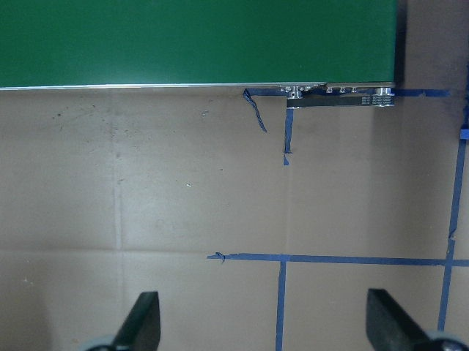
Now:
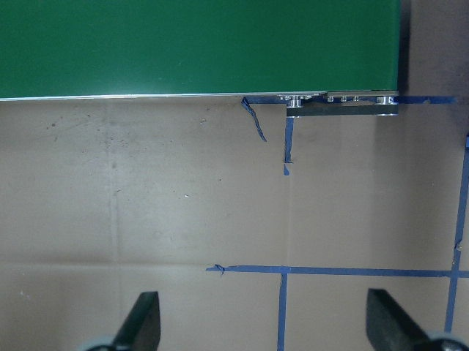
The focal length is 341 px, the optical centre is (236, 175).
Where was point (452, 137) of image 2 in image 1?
[447, 129]
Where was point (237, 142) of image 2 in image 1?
[238, 132]
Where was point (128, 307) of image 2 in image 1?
[130, 294]
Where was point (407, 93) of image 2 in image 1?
[404, 87]
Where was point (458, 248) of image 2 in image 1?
[452, 238]
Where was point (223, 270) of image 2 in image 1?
[224, 258]
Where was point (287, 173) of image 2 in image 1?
[287, 163]
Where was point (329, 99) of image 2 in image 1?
[328, 90]
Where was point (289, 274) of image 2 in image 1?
[288, 262]
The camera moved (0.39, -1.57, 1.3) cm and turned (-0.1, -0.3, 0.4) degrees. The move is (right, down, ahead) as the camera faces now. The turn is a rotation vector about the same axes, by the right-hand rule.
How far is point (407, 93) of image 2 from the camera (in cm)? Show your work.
In image 1: (404, 87)
Lens distortion: small
Corrected for the turn = (404, 87) rotated by (0.1, 0.3, -0.4) degrees = (406, 85)
Shift in y = 85 − 93 = -8 px, too small to triangulate
Depth by eye ≈ 44.7 cm
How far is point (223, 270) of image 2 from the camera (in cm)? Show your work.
In image 1: (224, 258)
Lens distortion: small
Corrected for the turn = (224, 258) rotated by (0.1, 0.3, -0.4) degrees = (226, 257)
Shift in y = 257 − 270 = -13 px
Pixels from centre = 257 − 175 = 82 px
Depth = (focal length × move down − pixels from centre × move ahead) / shift = (341 × (-1.57) − 82 × 1.3) / (-13) = (-535.37 − 106.6) / (-13) = -641.97 / (-13) = 49.4 cm
